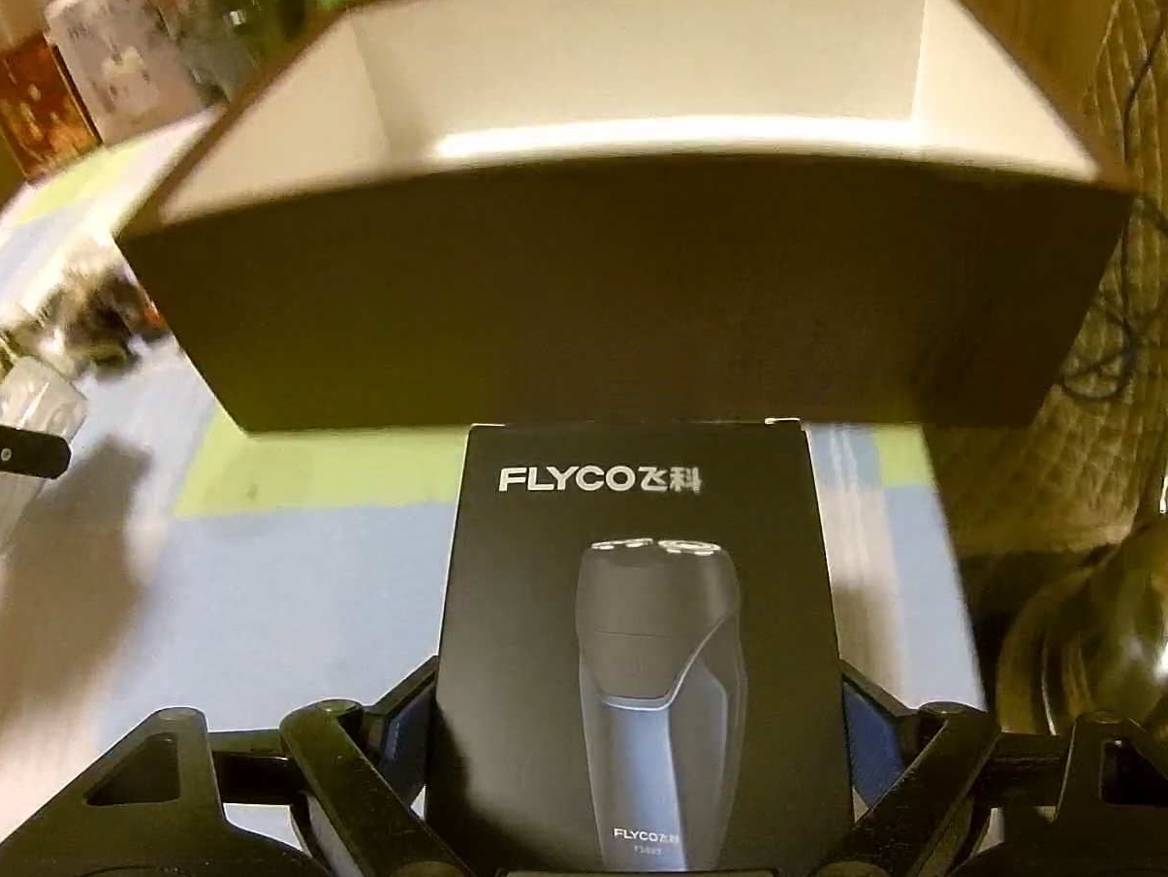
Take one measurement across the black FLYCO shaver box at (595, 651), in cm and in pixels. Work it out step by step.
Real size ~ 6.5 cm
Opposite edges: (440, 651), (836, 651)
Size in the image = 836 - 440 = 396 px
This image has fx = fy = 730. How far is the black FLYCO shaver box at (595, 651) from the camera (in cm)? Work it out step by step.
Distance from the camera = focal length * real size / size in the image = 730 * 6.5 / 396 = 12.0 cm
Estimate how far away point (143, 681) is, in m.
0.219
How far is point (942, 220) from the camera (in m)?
0.178
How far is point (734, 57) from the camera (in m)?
0.348
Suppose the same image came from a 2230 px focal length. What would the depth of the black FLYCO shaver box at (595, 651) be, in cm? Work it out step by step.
Distance from the camera = focal length * real size / size in the image = 2230 * 6.5 / 396 = 36.6 cm
